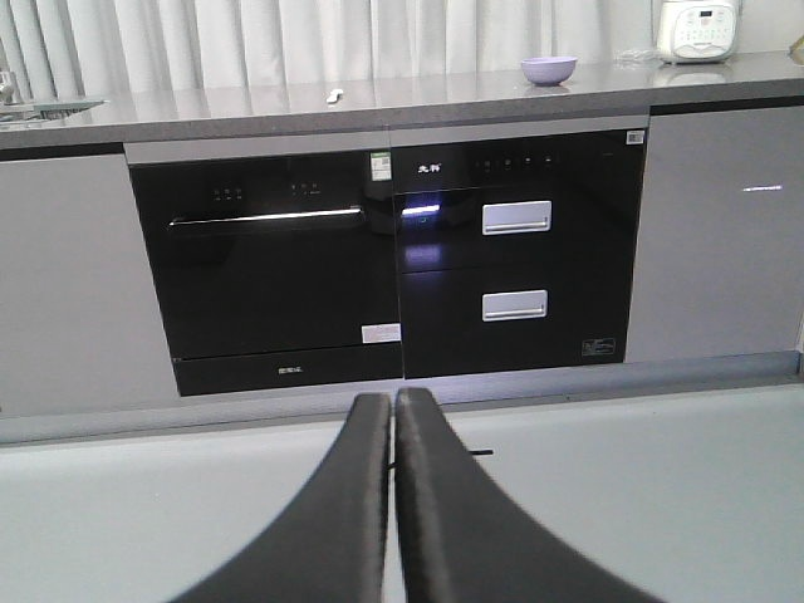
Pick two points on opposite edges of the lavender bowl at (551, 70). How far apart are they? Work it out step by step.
Actual span ≈ 11.5 cm
Opposite edges: (523, 70), (573, 70)
Span in the image = 573 − 523 = 50 px
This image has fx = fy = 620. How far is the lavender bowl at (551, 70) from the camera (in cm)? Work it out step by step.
Depth = focal length × actual span / span in the image = 620 × 11.5 / 50 = 142.6 cm
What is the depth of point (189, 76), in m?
1.929
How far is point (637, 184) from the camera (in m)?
1.464
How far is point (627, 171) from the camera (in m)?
1.451
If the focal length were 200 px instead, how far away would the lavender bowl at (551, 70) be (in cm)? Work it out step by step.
Depth = focal length × actual span / span in the image = 200 × 11.5 / 50 = 46.0 cm
